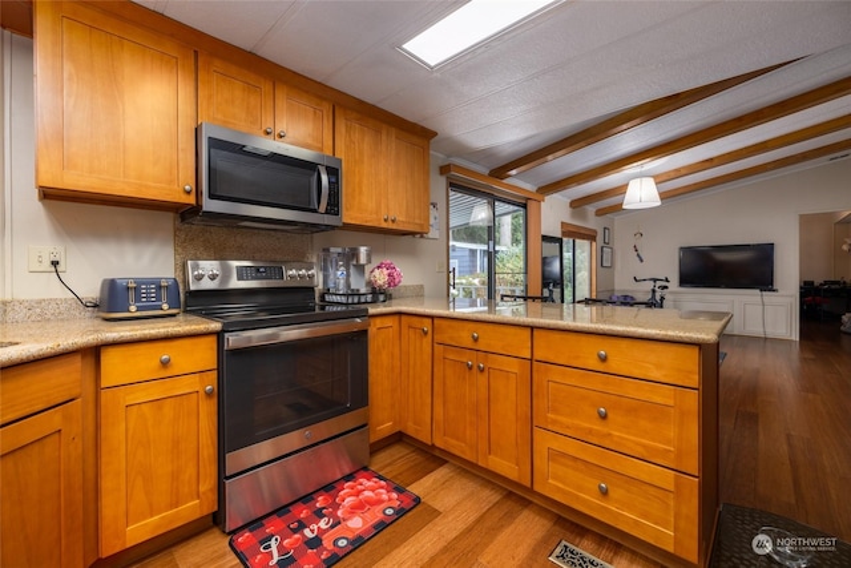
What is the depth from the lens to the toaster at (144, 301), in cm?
152.7
